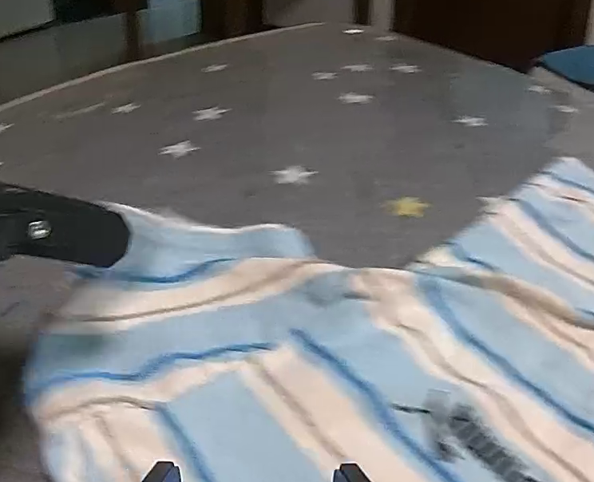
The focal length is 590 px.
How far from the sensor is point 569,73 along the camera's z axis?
1.124m

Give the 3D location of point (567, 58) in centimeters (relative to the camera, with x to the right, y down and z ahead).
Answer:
(60.3, -42.6, 119.7)

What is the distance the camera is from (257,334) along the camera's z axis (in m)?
0.236

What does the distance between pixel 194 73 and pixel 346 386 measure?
419mm

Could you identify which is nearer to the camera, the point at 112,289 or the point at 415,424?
the point at 415,424

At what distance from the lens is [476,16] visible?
7.384ft

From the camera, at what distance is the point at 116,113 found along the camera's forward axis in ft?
1.542

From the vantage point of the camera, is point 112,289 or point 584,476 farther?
point 112,289

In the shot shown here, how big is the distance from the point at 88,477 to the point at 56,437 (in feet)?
0.074

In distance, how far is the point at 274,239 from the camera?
278 millimetres

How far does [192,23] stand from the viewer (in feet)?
11.761

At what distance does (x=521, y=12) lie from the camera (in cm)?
207.9

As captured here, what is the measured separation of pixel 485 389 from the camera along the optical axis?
0.717 feet

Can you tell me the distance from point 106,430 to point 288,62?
0.469 metres

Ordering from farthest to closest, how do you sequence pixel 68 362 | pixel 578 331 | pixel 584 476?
pixel 578 331 → pixel 68 362 → pixel 584 476

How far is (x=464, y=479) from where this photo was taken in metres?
0.183

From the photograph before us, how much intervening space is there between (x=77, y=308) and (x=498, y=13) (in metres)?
2.325

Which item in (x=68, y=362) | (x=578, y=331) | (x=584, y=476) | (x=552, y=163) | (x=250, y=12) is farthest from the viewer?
(x=250, y=12)

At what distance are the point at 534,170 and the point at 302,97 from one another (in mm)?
199

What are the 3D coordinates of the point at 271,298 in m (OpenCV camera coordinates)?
(-0.011, 0.024, 0.251)

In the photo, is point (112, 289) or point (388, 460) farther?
point (112, 289)

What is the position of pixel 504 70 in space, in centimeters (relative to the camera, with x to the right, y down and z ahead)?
(22.6, -19.1, 60.6)

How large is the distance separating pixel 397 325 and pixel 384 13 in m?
2.429
